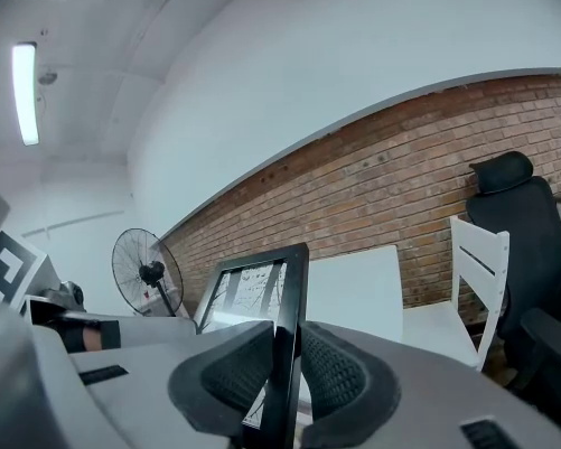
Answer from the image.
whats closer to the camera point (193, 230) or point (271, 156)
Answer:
point (271, 156)
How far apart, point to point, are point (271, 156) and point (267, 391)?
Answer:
100.7 cm
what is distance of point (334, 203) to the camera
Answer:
94.4 cm
